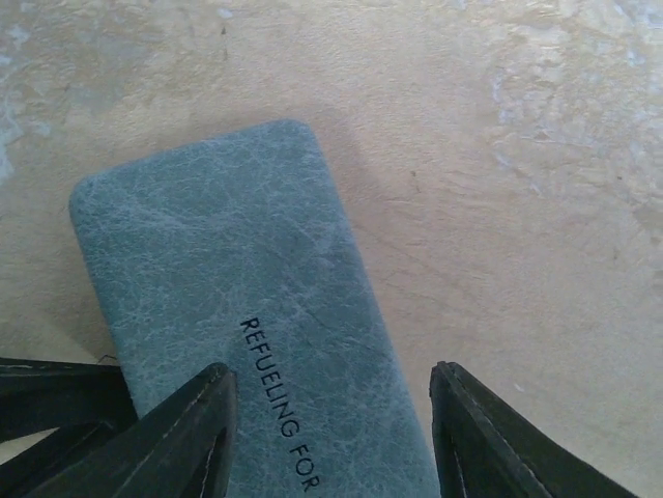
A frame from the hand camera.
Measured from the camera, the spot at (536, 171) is 16 cm away.
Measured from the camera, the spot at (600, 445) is 15 cm away.
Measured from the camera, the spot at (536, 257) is 15 cm away.
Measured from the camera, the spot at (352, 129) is 15 cm away.
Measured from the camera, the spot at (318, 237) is 11 cm away.
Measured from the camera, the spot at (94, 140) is 13 cm away.
